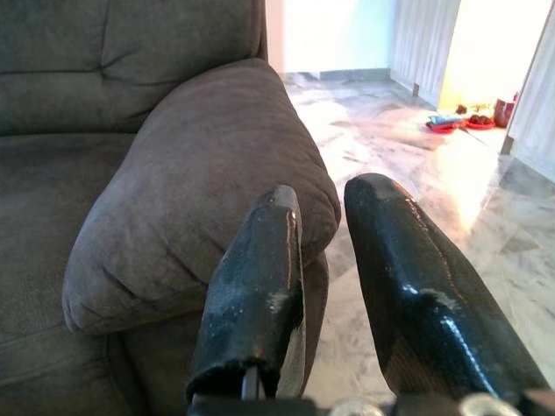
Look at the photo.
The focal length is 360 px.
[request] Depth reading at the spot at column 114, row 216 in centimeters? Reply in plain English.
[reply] 31.0 cm or so.
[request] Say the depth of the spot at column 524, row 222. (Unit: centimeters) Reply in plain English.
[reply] Maybe 118.0 cm.
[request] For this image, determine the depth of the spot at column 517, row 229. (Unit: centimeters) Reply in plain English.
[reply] That's 114.5 cm.
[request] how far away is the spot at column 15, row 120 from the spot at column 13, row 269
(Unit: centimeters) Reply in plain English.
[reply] ~53.1 cm
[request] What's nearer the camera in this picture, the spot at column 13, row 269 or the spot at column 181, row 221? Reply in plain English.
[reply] The spot at column 181, row 221, it seems.
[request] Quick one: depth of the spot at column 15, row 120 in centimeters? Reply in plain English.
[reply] It's 76.2 cm away.
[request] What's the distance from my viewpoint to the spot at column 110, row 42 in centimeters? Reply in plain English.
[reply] That's 71.7 cm.
